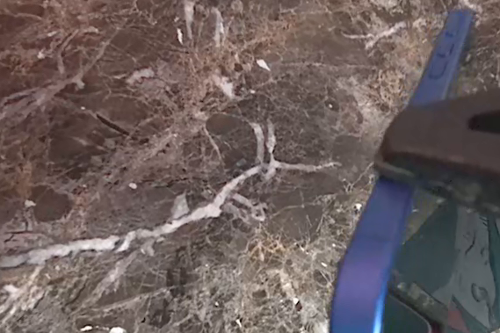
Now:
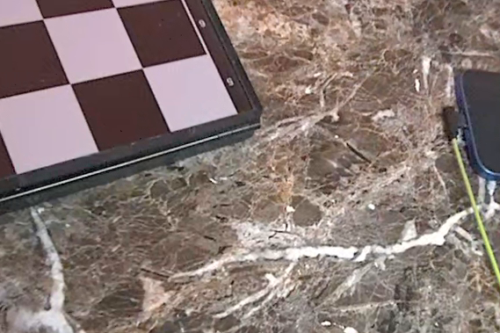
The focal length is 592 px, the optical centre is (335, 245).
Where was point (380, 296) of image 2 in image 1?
[149, 286]
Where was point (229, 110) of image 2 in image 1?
out of view
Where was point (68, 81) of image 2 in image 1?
out of view
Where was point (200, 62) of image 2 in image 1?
out of view
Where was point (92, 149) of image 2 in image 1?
out of view
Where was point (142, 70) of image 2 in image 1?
out of view
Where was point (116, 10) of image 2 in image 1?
out of view
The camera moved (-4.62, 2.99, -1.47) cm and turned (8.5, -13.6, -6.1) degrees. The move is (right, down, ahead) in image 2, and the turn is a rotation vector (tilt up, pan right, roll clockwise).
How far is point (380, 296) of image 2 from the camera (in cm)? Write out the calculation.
Same point in image 1: (149, 286)
Lens distortion: small
Corrected for the turn = (149, 286) rotated by (-8.5, 13.6, 6.1) degrees = (285, 360)
Shift in x = 285 - 380 = -95 px
Pixels from centre = 285 - 335 = -50 px
Depth = (focal length * move right - pixels from centre * move ahead) / shift = (592 * (-4.62) - (-50) * (-1.47)) / (-95) = (-2735.04 - 73.5) / (-95) = -2808.54 / (-95) = 29.6 cm
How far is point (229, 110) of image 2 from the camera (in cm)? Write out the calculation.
Same point in image 1: out of view, so can't triangulate
Depth by eye: about 27.4 cm
